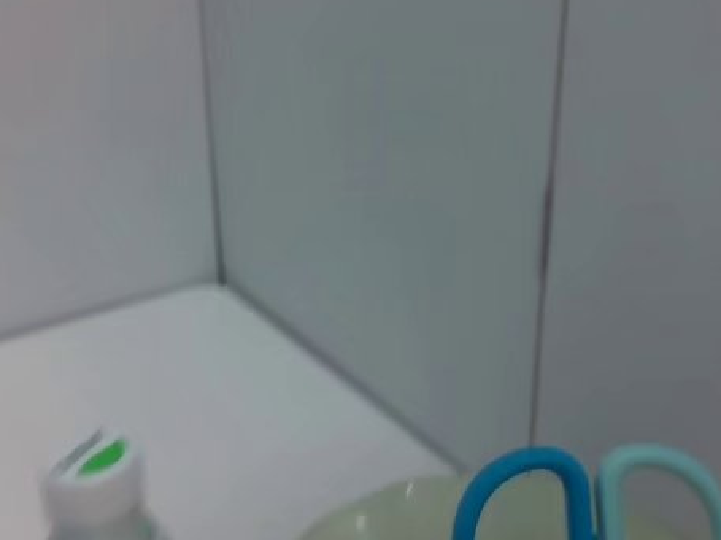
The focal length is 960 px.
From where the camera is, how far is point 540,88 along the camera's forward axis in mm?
466

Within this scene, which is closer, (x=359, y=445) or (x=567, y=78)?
(x=567, y=78)

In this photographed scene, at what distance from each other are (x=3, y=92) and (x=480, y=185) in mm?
383

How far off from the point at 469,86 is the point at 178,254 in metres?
0.403

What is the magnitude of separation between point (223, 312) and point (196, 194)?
0.105 metres

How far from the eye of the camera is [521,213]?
501 mm

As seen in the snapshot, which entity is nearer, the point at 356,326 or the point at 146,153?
the point at 356,326

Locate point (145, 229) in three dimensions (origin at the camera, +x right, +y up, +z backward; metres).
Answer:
(-0.182, 0.034, -0.813)

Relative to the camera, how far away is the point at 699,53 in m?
0.386

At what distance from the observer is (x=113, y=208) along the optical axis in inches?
31.06

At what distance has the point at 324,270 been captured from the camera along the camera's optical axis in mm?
701

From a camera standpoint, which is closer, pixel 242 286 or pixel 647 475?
pixel 647 475

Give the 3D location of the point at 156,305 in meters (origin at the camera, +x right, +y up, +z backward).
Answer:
(-0.175, -0.030, -0.826)

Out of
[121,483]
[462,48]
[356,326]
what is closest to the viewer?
[121,483]

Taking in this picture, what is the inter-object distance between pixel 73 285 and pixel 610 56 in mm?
519

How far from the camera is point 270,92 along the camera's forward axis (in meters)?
0.702

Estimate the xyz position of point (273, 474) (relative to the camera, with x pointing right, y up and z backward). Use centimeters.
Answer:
(-5.4, -12.8, -61.1)

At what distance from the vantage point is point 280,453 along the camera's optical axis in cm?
63.0

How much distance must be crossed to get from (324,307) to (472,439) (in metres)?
0.175

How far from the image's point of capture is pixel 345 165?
63.9 cm

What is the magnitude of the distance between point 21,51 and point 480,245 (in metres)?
0.384

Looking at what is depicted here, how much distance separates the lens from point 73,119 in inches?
29.23

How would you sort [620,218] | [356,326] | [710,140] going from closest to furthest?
[710,140] → [620,218] → [356,326]
